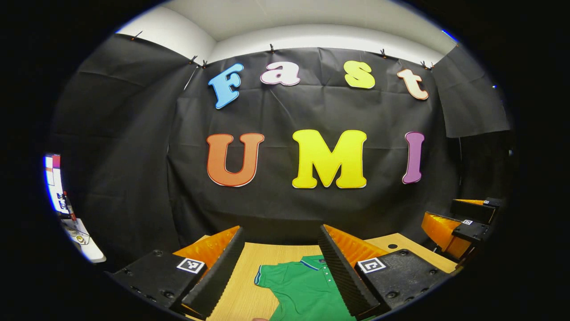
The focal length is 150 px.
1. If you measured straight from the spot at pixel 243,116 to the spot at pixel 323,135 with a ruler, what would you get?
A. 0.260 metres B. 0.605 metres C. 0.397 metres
C. 0.397 metres
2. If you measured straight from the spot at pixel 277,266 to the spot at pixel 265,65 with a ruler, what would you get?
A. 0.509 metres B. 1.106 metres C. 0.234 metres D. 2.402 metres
B. 1.106 metres
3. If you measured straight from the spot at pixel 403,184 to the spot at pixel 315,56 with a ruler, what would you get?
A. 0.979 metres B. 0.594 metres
A. 0.979 metres
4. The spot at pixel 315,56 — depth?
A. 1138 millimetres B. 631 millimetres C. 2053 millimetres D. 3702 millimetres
B. 631 millimetres
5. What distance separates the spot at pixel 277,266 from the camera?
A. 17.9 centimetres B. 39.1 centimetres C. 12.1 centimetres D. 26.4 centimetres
B. 39.1 centimetres
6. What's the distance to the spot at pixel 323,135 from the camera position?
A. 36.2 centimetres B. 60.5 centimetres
B. 60.5 centimetres
